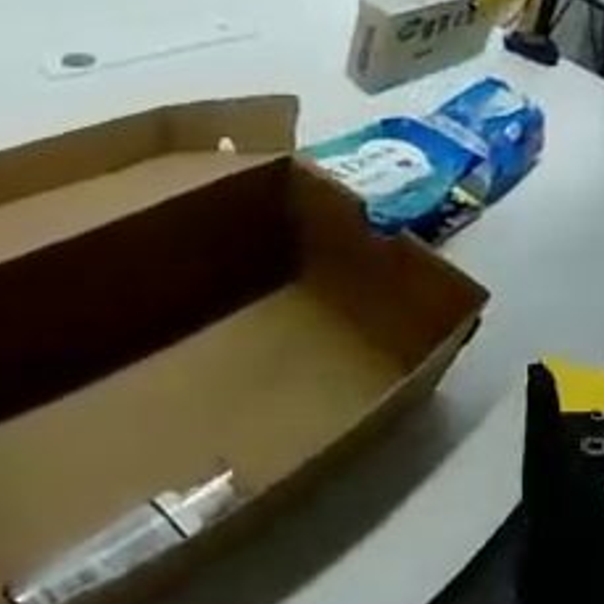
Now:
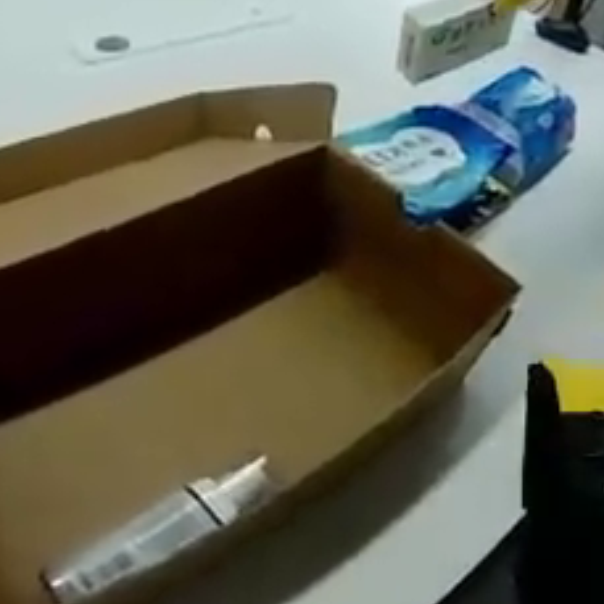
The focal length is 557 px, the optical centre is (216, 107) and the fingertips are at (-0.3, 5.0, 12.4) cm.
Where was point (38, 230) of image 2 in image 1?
[2, 241]
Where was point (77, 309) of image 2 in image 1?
[41, 320]
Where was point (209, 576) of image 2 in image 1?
[173, 591]
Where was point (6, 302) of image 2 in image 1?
out of view
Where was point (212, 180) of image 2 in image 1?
[175, 190]
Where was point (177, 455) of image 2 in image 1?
[143, 467]
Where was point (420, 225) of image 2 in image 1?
[386, 235]
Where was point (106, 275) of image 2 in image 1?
[70, 286]
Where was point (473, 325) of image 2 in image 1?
[440, 334]
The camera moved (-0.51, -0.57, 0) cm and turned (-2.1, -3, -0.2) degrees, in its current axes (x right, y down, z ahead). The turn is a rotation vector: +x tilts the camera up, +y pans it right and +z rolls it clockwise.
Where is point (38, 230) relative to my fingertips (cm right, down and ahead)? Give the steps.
Same point in image 1: (2, 241)
Lens distortion: too large to triangulate
Depth by eye ≈ 29.4 cm
Right of the camera ≈ -9.9 cm
Down from the camera ≈ 6.9 cm
From the fingertips = (right, down, depth) - fingertips = (-9.9, 6.9, 29.4) - (-0.3, 5.0, 12.4) = (-9.6, 1.9, 17.0) cm
If I closed now, would that point be between the fingertips? no
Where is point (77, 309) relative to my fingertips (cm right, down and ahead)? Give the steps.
Same point in image 1: (41, 320)
Lens distortion: too large to triangulate
Depth by eye ≈ 27.8 cm
Right of the camera ≈ -7.4 cm
Down from the camera ≈ 10.8 cm
From the fingertips = (right, down, depth) - fingertips = (-7.4, 10.8, 27.8) - (-0.3, 5.0, 12.4) = (-7.1, 5.8, 15.4) cm
If I closed now, would that point be between the fingertips? no
